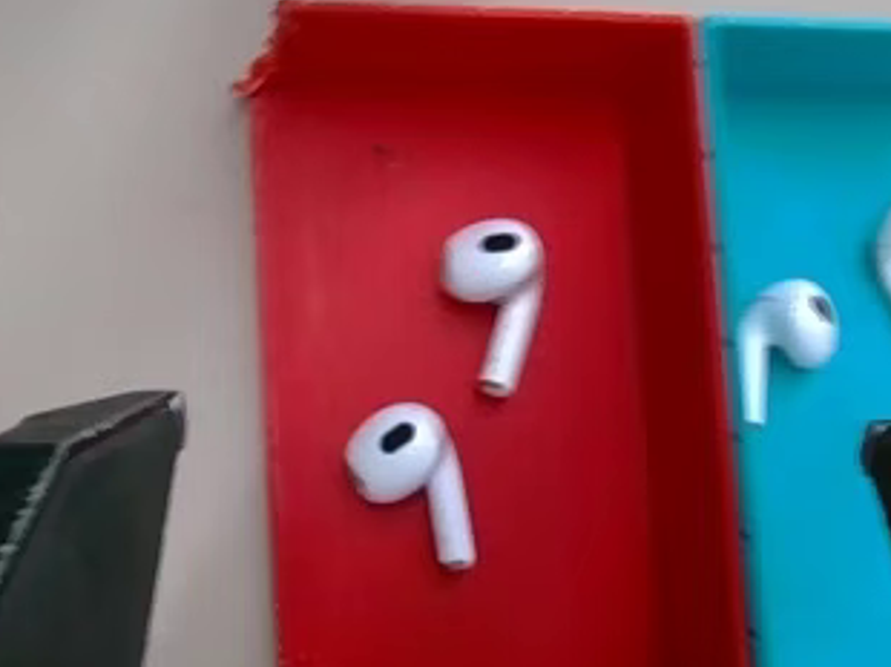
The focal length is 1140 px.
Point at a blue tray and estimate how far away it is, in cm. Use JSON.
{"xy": [829, 113], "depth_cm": 23.9}
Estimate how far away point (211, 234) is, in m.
0.206
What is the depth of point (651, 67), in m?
0.209
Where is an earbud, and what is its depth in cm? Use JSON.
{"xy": [400, 452], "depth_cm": 19.5}
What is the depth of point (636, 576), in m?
0.214
